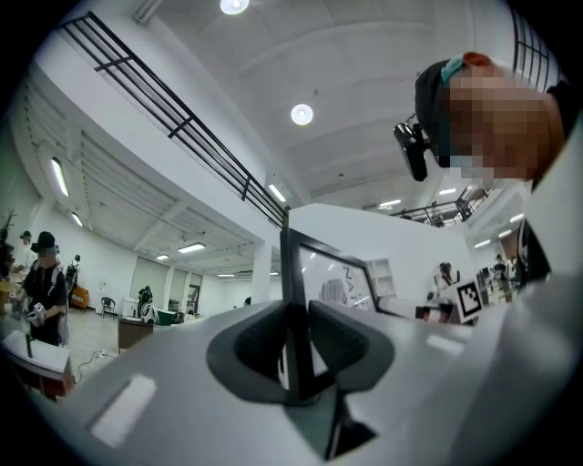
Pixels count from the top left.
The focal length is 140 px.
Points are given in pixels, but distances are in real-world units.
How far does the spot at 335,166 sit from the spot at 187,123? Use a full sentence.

The vector from the spot at 187,123 to the spot at 335,166 has a length of 5.30 m.

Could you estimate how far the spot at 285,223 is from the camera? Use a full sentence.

The camera is separated from the spot at 285,223 by 3.86 m.

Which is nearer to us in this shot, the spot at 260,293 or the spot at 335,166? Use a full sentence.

In this photo, of the spot at 260,293 and the spot at 335,166, the one closer to the camera is the spot at 260,293.

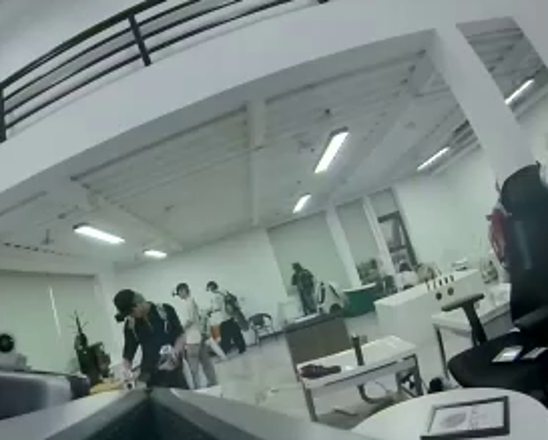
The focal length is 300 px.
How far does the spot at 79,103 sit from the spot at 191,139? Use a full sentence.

The vector from the spot at 191,139 to the spot at 79,103 has a length of 1.16 m.

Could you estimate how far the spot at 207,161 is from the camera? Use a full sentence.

The camera is separated from the spot at 207,161 by 3.40 m.

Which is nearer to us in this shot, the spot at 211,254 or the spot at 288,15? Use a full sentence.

In this photo, of the spot at 211,254 and the spot at 288,15, the one closer to the camera is the spot at 288,15.

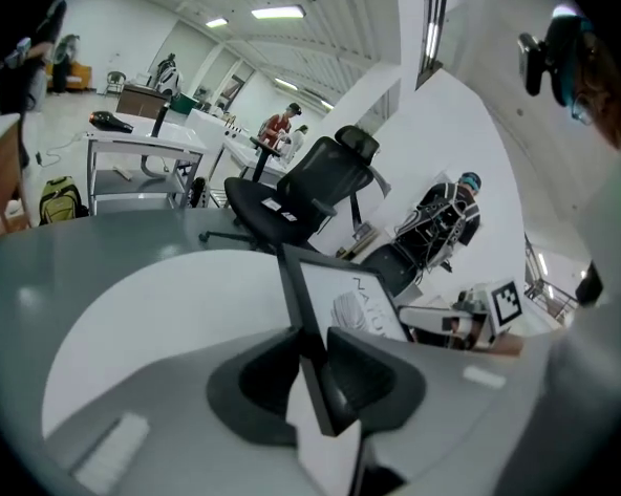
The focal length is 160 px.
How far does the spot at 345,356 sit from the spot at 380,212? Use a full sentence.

The vector from the spot at 380,212 to the spot at 345,356 has a length of 2.45 m.

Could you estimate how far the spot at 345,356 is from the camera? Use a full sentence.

The camera is separated from the spot at 345,356 by 0.08 m.

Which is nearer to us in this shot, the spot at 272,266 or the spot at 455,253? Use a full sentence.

In this photo, of the spot at 272,266 and the spot at 455,253, the one closer to the camera is the spot at 272,266.

